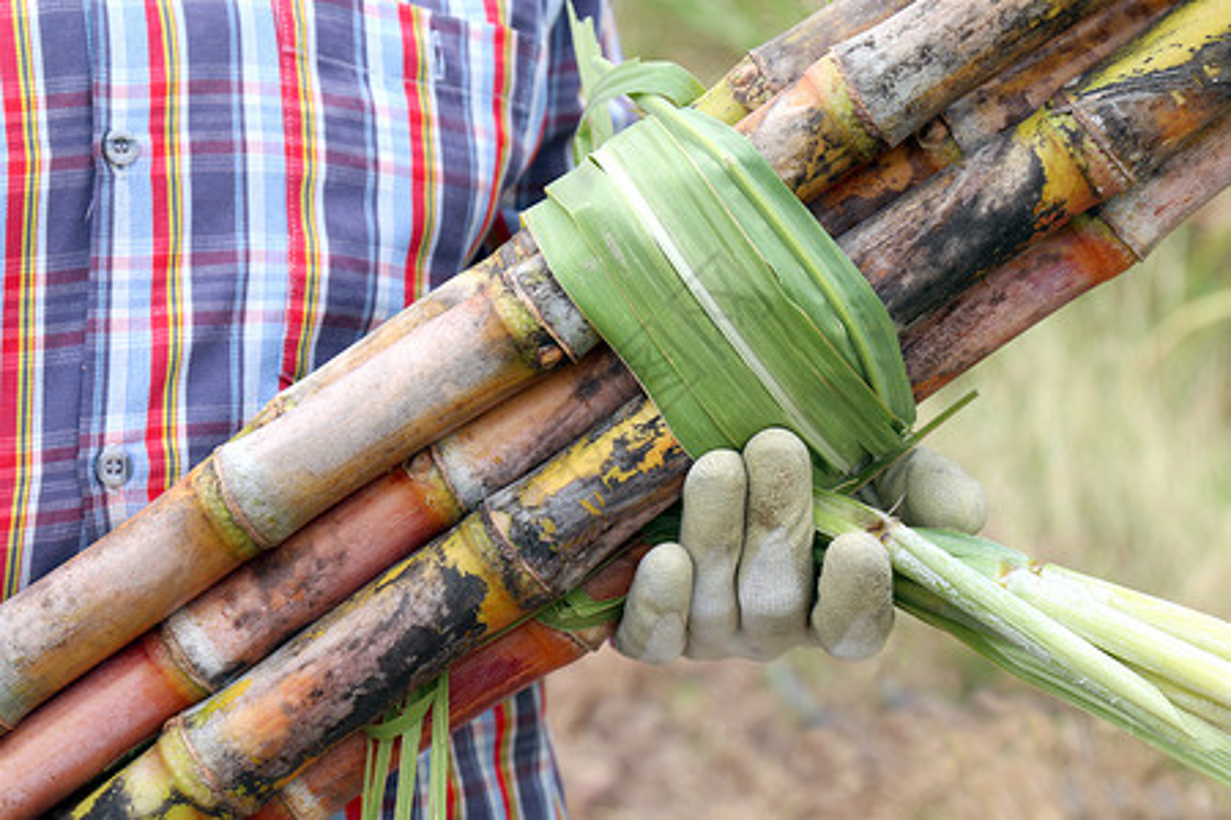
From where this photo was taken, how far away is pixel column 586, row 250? Roughly 22.6 inches from the viewpoint.
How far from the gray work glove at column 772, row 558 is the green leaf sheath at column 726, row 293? Roughly 3.5 inches in a straight line.
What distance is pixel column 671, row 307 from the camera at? Its depth is about 22.5 inches.
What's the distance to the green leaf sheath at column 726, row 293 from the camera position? It's about 22.4 inches away.
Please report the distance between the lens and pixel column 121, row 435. 24.7 inches or so.
